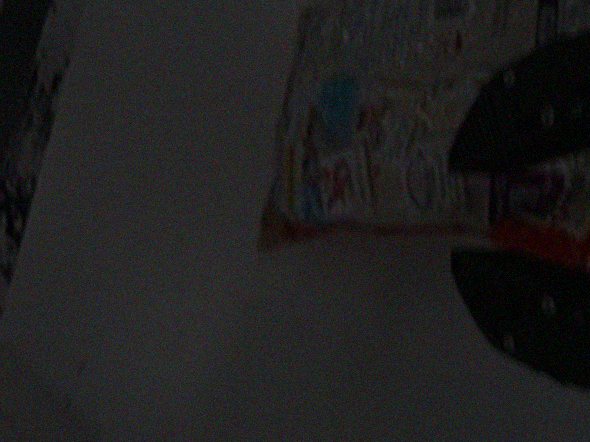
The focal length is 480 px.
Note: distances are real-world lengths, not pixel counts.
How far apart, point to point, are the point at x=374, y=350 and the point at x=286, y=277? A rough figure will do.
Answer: 0.08 meters
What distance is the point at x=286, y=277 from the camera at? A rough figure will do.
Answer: 0.35 meters
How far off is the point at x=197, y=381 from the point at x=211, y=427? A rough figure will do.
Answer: 0.04 meters
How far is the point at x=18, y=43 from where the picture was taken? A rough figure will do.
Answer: 1.88 meters
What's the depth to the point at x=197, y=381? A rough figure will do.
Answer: 0.38 meters
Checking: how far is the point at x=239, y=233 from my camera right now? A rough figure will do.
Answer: 0.37 meters
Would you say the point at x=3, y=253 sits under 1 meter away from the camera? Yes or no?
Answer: No
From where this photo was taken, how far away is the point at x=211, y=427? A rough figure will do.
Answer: 0.37 meters
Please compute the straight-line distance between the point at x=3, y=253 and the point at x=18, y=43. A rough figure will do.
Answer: 0.83 meters
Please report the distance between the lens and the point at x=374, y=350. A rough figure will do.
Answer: 0.31 meters
